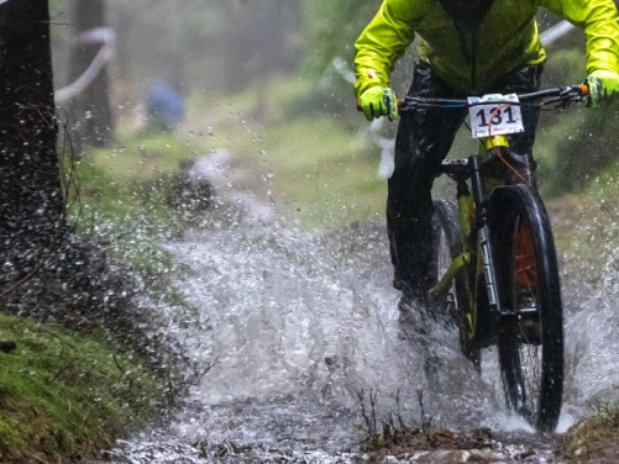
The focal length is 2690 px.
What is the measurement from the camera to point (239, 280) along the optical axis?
17.4 meters

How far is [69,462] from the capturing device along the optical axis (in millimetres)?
11609

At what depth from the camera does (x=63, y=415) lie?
12.6 m

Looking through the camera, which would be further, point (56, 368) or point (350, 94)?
point (350, 94)

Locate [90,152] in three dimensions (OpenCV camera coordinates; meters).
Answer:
(-2.25, -0.82, 27.65)

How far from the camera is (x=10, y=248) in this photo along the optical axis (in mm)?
17148

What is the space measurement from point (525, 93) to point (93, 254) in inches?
217

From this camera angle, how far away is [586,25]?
12.6 metres

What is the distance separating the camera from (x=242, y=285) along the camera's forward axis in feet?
56.6

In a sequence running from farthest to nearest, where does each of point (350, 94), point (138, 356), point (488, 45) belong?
point (350, 94) → point (138, 356) → point (488, 45)

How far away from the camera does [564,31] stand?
83.6ft

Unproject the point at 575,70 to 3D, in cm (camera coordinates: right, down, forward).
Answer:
(249, -151, 2524)

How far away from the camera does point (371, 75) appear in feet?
42.6

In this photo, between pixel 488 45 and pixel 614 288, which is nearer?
pixel 488 45

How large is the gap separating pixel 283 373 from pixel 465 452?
17.1 ft

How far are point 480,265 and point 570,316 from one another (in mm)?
1748

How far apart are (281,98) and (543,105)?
66.8 metres

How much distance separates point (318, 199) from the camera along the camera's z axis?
3963cm

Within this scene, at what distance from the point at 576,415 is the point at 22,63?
6.61 metres

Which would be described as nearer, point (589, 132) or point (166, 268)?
point (166, 268)

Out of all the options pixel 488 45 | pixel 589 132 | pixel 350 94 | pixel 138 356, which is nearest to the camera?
pixel 488 45

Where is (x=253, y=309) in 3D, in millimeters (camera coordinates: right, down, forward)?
(-344, 477, 16629)

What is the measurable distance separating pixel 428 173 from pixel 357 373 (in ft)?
4.46
